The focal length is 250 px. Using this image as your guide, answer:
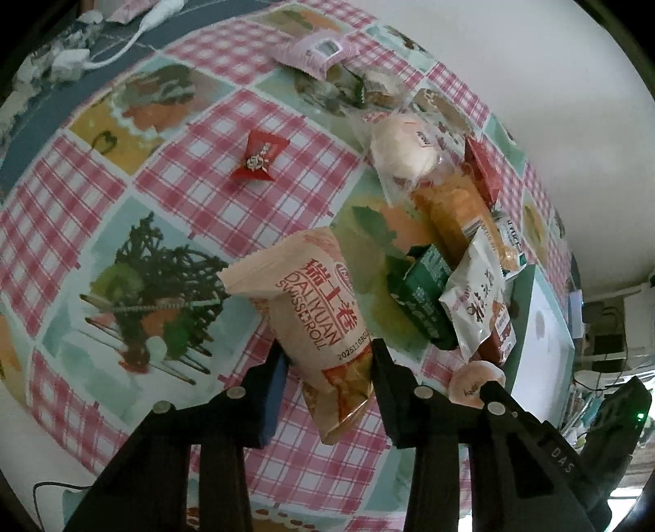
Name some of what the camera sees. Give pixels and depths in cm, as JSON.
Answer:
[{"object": "swiss roll packet", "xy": [305, 303], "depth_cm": 9.4}, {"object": "stray red candy", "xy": [258, 155], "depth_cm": 13.7}, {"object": "checked tablecloth", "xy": [196, 204], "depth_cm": 13.3}]

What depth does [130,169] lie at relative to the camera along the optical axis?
117 millimetres

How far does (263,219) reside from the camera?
0.485 ft

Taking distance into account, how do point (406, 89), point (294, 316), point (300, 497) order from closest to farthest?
1. point (294, 316)
2. point (300, 497)
3. point (406, 89)

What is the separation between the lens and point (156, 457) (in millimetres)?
46

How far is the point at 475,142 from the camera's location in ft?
0.609

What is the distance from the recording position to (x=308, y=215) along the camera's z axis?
0.159 metres

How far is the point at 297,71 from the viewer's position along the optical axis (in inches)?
7.07

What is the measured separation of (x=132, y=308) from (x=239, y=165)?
0.111 meters

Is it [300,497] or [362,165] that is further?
[362,165]

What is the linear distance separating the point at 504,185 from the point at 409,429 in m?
0.376

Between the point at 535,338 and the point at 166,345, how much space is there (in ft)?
1.364

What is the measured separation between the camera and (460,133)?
262 millimetres

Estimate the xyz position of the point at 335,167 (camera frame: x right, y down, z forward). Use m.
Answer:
(0.007, -0.085, 0.174)

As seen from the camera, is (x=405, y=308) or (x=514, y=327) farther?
(x=514, y=327)

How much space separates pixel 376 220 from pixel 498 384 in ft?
0.522

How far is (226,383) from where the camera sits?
0.409ft

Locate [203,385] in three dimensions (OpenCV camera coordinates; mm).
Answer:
(-68, 58, 119)
